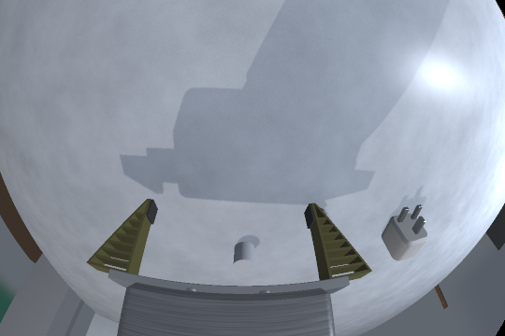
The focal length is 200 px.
The charger located at (405, 234) has a depth from the camera of 11.8cm.
Compared with the fingertips, point (93, 180) sits off to the side by 12.2cm to the left.
Seen from the wrist camera, the charger located at (405, 234) is offset from the fingertips by 15.9cm to the right.
Distance from the claw tips to point (68, 37) is estimated at 17.5cm.
